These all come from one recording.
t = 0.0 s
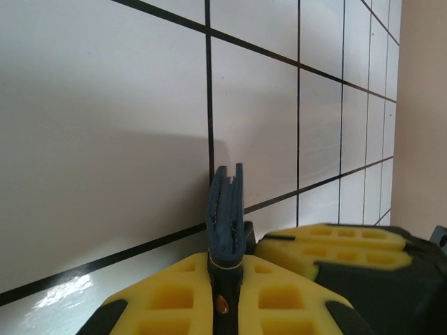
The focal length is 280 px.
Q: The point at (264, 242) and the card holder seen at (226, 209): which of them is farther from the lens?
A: The point at (264, 242), it's more distant.
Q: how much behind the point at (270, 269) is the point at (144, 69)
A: Roughly 34 millimeters farther from the camera.
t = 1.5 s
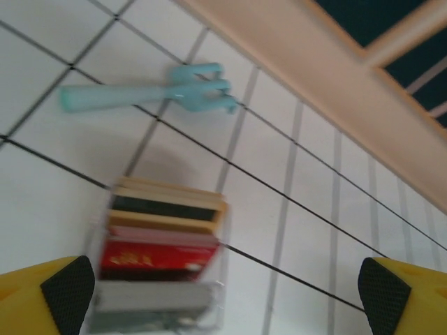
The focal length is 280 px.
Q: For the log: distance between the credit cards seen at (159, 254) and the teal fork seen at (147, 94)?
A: Approximately 174 millimeters.
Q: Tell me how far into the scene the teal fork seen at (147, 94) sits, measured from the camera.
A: 296 millimeters from the camera.
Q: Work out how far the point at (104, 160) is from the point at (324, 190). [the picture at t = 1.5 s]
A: Roughly 322 millimeters.
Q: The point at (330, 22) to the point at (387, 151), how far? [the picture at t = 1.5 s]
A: Best guess: 311 millimeters.
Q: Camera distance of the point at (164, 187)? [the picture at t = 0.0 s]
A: Approximately 125 millimeters.
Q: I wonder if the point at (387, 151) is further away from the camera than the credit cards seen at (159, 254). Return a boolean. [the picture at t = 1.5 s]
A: true
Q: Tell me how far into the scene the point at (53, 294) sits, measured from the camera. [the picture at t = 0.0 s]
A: The camera is 93 millimeters from the point at (53, 294).
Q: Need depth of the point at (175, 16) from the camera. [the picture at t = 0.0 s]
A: Around 123 millimeters.
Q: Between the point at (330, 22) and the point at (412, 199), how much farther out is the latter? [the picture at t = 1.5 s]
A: The point at (412, 199) is 174 millimeters farther back.
